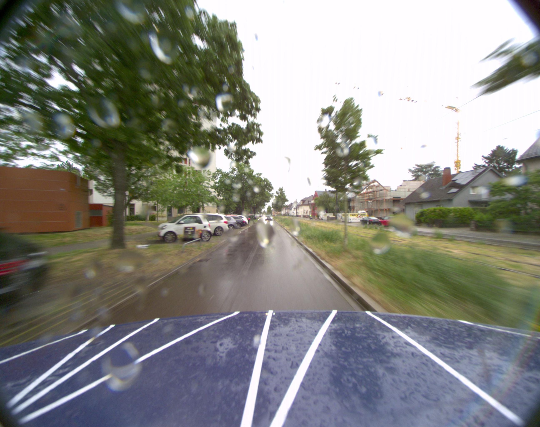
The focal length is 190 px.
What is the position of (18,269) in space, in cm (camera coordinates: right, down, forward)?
(-363, 77, 272)

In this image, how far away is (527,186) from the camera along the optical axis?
50.0ft

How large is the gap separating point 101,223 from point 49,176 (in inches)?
335

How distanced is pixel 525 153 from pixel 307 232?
78.5ft

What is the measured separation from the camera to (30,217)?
9942 mm

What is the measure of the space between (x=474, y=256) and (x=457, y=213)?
20.0m

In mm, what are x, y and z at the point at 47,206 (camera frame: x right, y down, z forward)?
(-12099, -490, 10248)

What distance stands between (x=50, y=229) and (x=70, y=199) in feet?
5.86

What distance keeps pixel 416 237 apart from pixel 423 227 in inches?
557

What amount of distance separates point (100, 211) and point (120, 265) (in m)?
21.4

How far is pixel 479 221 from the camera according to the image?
58.8ft

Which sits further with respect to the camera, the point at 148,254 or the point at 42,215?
the point at 42,215

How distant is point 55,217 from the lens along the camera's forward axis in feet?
34.2

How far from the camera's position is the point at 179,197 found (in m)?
21.4

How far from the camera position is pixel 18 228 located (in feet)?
32.0

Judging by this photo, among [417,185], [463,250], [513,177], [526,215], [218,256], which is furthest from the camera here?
[417,185]

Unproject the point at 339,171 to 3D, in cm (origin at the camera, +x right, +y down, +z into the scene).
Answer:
(251, -163, 699)

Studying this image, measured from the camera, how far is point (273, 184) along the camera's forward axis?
32.9 m

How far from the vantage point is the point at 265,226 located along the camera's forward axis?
80.1 feet

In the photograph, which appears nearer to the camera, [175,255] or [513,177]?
[175,255]

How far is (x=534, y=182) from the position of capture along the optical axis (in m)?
14.8

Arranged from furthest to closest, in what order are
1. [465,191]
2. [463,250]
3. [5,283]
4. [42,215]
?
[465,191] → [42,215] → [463,250] → [5,283]

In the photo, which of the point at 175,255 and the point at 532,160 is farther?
the point at 532,160
